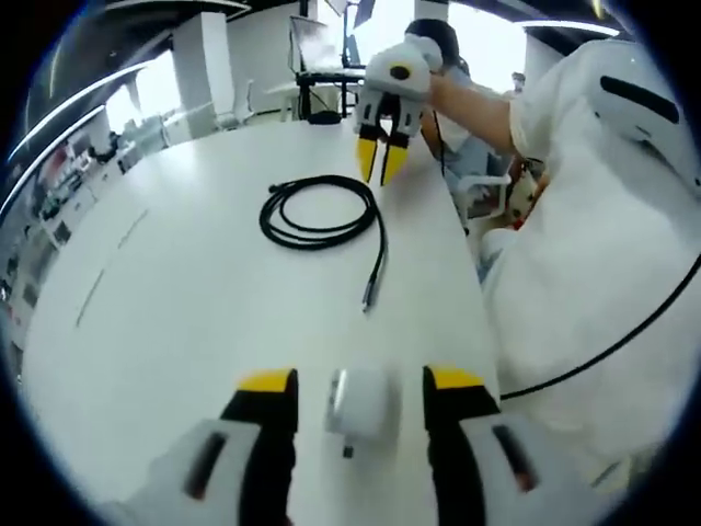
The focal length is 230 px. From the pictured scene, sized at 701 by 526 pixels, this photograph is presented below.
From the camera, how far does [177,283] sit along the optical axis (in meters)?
0.212

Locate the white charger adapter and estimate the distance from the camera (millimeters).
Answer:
[358,403], 113 millimeters

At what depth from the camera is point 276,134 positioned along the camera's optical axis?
0.528m

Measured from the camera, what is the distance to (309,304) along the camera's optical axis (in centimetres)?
20.0

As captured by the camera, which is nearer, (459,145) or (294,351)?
(294,351)

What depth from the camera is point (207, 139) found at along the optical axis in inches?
23.83

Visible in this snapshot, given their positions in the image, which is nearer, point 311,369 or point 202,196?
point 311,369

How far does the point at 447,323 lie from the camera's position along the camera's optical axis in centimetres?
18.4

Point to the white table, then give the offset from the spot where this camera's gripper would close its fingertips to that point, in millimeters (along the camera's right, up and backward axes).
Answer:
(197, 285), offset (-172, 25, -87)

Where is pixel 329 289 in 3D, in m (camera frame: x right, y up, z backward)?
(-0.024, -0.025, -0.209)

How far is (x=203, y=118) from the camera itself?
2301 millimetres

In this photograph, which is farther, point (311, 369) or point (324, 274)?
point (324, 274)

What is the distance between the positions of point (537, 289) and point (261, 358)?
9.99 inches

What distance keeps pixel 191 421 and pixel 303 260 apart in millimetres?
195

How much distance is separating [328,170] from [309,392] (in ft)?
1.079

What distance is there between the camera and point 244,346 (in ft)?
0.558

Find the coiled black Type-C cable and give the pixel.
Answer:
(321,214)

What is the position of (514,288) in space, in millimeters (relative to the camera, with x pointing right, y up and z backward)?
(165, -28, -199)

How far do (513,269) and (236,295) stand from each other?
11.63 inches

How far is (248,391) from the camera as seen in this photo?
0.251 feet
